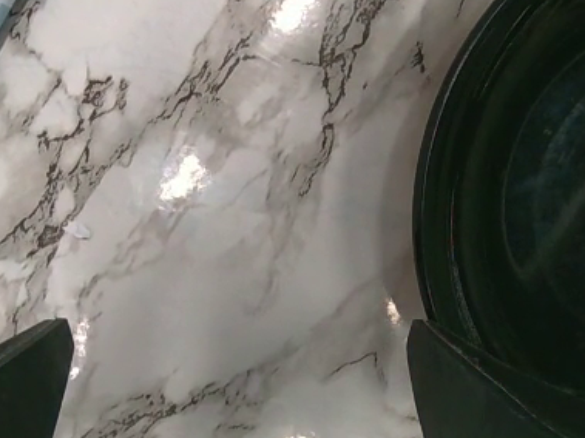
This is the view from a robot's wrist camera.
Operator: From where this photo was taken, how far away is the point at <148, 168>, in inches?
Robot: 6.5
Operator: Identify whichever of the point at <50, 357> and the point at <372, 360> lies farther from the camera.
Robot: point at <372, 360>
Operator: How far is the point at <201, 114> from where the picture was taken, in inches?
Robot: 6.5
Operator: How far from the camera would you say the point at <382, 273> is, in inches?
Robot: 6.8
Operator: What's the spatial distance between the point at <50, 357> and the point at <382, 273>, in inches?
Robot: 3.6
